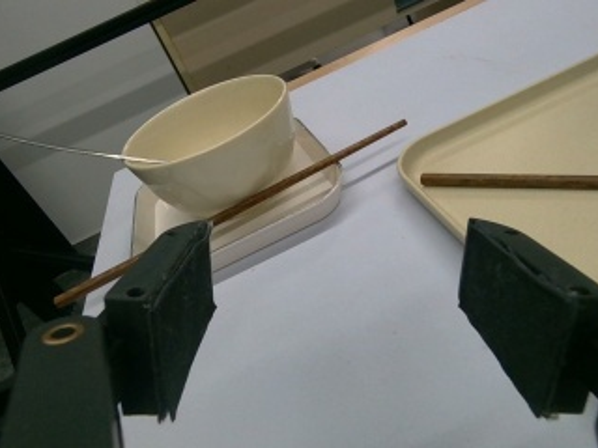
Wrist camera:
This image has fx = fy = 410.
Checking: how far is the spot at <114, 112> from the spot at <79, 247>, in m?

0.550 m

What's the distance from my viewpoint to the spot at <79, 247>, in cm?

154.2 cm

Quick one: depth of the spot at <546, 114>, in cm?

25.8 cm

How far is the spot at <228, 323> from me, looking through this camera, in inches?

8.6 in

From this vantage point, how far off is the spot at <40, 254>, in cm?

123.5 cm

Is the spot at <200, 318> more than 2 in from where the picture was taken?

yes

